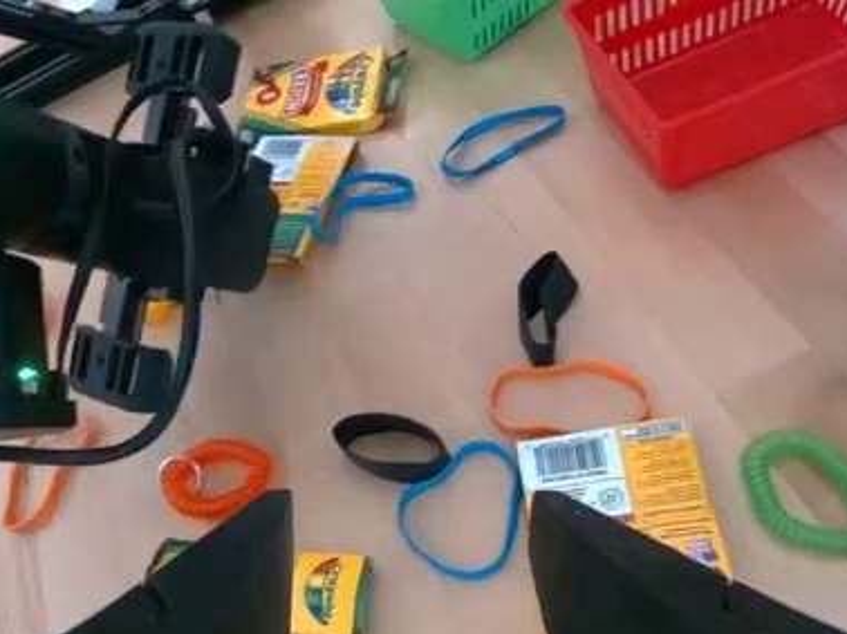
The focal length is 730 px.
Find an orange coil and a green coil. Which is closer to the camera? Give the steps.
Orange coil: at (180, 473), depth ≈ 37.1 cm
Green coil: at (783, 446), depth ≈ 29.2 cm
Compare the depths: 29.2 < 37.1
Closer to the camera: green coil
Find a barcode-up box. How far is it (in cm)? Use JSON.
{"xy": [621, 469], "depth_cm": 29.9}
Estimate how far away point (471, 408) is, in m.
0.345
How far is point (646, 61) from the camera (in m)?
0.412
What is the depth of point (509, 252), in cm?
38.5
